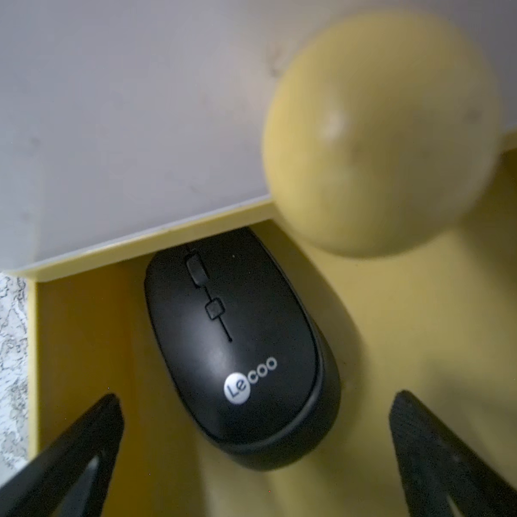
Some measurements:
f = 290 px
How far should the fingers shift up or down, in the wrist frame, to be in line with the yellow drawer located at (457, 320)? Reply in plain English.
Answer:
On the wrist cam picture, the yellow drawer is away from where the fingers aim, vertically, by 8 mm up.
How far are the gripper fingertips from the black mouse? Reply in plain English.
Answer:
The black mouse is located 16 mm from the end effector's fingertips.
State the lateral offset of the yellow drawer with respect to the gripper tips. Reply in plain English.
Answer:
The left-right offset of the yellow drawer with respect to the end effector is 88 mm right.
Measured only along the gripper's pointing direction, how far away from the fingertips is the yellow drawer? Reply in plain English.
Answer:
Along where the gripper points, the separation between its tips and the yellow drawer is 37 mm.
